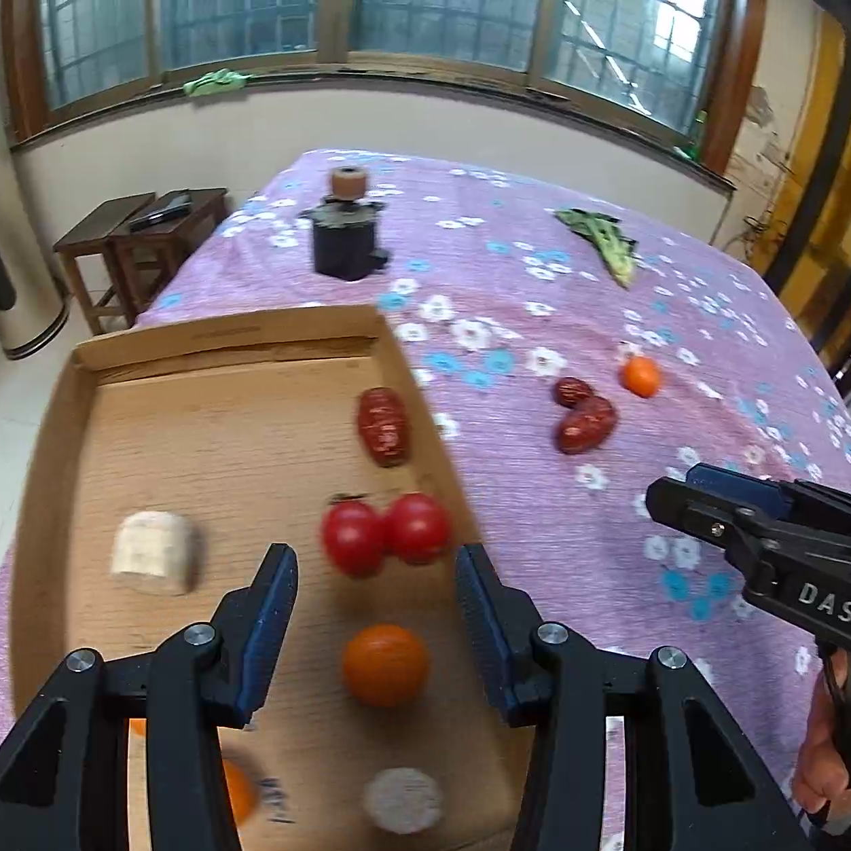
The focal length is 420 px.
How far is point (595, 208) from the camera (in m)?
0.524
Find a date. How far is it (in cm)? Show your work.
Location: (382, 418)
Edges: (375, 387), (390, 466)
Size in pixels = √((390 - 375)² + (466 - 387)²) = 80 px
Physical size ≈ 4.4 cm
Distance from the camera = focal length × physical size / size in pixels = 420 × 4.4 / 80 = 23.1 cm
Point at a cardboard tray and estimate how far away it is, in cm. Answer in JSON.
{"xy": [224, 421], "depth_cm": 23.2}
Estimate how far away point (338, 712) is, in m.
0.150
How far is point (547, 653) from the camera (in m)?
0.071
